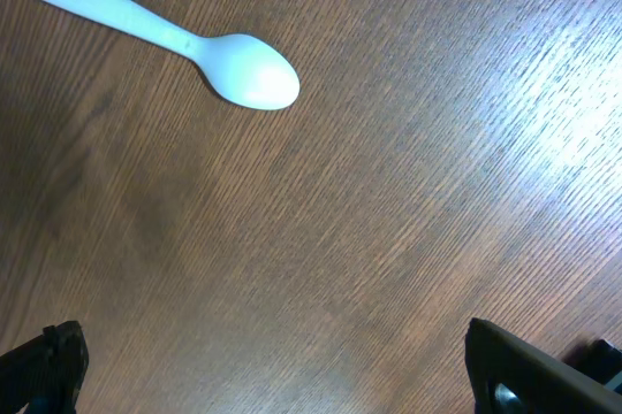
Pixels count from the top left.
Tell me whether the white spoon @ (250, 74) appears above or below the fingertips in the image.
The white spoon @ (250, 74) appears above the fingertips in the image.
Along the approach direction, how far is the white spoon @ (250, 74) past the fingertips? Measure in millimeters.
Close to 129 millimeters.
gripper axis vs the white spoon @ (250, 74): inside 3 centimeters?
No
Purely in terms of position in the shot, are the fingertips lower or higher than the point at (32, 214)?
In the shot, the fingertips appear lower than the point at (32, 214).
